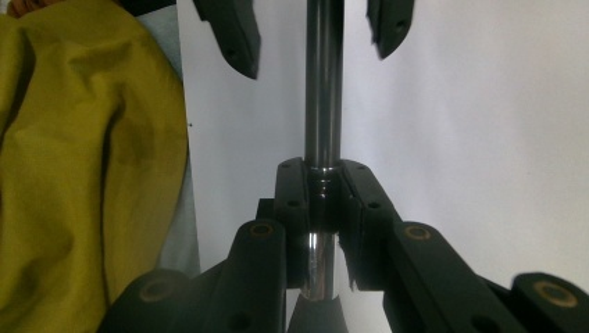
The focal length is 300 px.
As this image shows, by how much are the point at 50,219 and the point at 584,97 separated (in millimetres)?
335

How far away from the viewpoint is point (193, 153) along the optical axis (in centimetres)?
17.9

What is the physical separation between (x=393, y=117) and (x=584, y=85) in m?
0.092

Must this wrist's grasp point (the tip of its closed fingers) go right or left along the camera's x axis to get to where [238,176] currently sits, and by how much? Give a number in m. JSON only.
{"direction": "left", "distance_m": 0.041}

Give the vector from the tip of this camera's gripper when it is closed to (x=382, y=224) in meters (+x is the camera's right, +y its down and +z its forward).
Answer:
(0.012, 0.007, -0.042)

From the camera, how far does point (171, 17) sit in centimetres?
29.7

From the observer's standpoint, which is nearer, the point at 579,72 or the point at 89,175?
the point at 579,72

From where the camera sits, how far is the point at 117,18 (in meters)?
0.284

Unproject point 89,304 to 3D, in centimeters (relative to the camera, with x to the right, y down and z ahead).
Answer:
(-15.0, 10.3, 22.0)

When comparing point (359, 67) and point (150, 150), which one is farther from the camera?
point (150, 150)

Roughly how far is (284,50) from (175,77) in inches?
5.10

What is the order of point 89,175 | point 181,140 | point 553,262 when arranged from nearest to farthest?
point 553,262
point 89,175
point 181,140

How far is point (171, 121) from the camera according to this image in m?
0.247

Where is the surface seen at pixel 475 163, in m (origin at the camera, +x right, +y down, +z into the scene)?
(0.094, -0.001, 0.155)

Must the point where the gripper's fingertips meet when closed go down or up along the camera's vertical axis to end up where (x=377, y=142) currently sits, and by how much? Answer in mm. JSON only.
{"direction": "up", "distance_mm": 19}

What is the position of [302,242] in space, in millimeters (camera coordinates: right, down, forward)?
(2, 18, 71)

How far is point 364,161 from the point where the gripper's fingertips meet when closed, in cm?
6.0

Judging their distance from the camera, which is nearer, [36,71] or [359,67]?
[359,67]

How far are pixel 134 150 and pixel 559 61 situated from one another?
0.910ft

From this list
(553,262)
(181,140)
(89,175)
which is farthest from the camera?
(181,140)

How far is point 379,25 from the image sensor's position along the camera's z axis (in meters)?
0.076

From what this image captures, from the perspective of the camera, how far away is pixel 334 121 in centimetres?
8.9

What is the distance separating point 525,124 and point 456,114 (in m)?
0.034

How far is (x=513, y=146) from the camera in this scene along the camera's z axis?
0.152 metres

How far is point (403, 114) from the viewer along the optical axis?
0.162 m

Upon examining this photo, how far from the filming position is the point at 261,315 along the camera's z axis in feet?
0.151

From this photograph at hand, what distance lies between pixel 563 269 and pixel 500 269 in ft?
0.091
